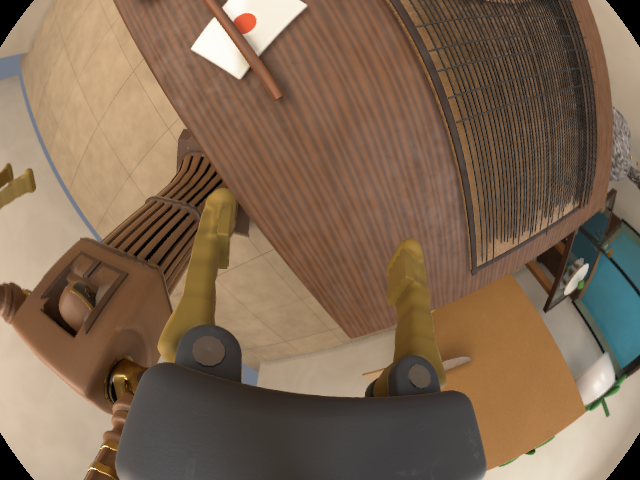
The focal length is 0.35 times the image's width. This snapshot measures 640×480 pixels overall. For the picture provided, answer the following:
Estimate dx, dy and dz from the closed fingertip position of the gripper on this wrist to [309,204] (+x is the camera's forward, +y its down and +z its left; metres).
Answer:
(0.311, -0.066, 0.020)

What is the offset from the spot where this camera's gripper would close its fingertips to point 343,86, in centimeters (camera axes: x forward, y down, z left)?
(18.2, -25.4, -4.1)

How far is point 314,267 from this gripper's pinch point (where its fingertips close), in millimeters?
411

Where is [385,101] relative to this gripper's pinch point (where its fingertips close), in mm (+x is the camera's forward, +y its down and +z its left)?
(193, -236, -115)

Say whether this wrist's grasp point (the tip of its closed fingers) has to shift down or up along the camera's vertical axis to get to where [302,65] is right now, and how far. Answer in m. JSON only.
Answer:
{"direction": "up", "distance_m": 0.286}

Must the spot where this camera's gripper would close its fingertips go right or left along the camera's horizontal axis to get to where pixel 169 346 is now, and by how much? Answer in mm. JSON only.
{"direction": "left", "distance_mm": 40}

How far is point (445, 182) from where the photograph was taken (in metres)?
0.410

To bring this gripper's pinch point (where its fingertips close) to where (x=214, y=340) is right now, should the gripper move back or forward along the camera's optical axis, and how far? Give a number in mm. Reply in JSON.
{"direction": "back", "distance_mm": 84}

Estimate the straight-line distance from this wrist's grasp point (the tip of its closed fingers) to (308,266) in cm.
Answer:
40.9

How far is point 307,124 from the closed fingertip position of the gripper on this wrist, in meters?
0.297

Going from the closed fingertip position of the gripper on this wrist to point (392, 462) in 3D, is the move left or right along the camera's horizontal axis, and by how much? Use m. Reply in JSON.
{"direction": "right", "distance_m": 0.016}

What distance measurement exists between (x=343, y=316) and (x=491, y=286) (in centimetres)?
116.5

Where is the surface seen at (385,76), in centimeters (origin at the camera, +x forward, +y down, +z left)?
(30.3, -27.9, -11.2)

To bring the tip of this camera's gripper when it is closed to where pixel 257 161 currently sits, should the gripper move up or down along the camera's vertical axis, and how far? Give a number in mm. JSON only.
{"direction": "up", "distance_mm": 143}

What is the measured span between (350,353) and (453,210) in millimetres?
1943

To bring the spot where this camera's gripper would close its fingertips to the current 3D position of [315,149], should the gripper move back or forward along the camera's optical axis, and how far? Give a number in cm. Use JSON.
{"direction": "forward", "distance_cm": 24.8}

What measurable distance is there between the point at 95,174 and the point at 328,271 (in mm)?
1914

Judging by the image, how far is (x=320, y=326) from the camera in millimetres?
1923

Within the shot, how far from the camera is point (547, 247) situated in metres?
0.506

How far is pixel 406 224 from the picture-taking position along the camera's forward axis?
18.50 inches
